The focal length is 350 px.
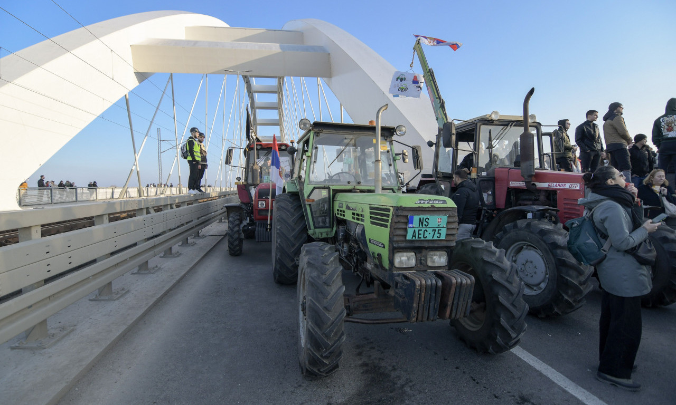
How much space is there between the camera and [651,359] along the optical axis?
2977 millimetres

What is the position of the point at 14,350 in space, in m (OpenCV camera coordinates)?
(-2.60, 1.19, 2.81)

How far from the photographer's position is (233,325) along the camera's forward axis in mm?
3736

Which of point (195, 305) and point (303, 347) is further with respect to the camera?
point (195, 305)

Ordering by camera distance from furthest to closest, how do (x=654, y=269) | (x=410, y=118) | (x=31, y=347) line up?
(x=410, y=118)
(x=654, y=269)
(x=31, y=347)

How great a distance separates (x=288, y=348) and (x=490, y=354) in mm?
1786

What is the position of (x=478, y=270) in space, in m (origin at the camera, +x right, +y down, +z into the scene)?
(1.17, 0.56, 2.90)

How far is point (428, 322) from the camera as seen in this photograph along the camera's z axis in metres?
3.79

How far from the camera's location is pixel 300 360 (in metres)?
2.73

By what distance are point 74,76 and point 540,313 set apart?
1718 cm

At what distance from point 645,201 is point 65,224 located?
9.18 m

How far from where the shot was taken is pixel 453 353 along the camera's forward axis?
10.1 feet

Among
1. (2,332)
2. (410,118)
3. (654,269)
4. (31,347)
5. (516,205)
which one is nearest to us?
(2,332)

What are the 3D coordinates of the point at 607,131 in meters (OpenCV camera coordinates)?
(4.66, -1.24, 6.03)

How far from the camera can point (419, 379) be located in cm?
268

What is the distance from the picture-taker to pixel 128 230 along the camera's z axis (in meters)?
4.39

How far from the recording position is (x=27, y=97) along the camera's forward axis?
1180 cm

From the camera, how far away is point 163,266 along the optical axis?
5832 millimetres

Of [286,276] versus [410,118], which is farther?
[410,118]

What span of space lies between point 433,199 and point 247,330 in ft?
7.58

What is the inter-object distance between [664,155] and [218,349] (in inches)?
268

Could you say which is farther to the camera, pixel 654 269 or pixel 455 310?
pixel 654 269

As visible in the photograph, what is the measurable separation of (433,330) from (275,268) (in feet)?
7.54
